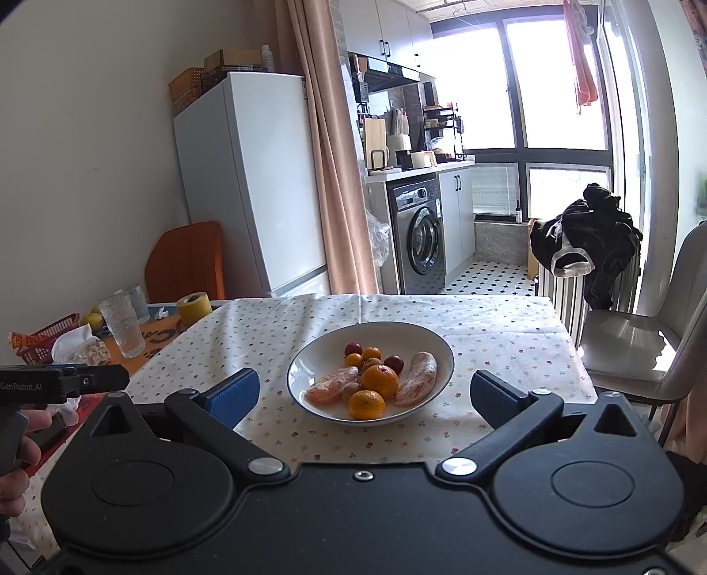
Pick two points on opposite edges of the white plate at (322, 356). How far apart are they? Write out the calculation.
Real span ≈ 20.2 cm
Edges: (288, 384), (453, 364)
Span in pixels = √((453 − 288)² + (384 − 364)²) = 166 px
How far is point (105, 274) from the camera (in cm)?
112.4
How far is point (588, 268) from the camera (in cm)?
99.6
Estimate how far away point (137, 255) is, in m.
1.250
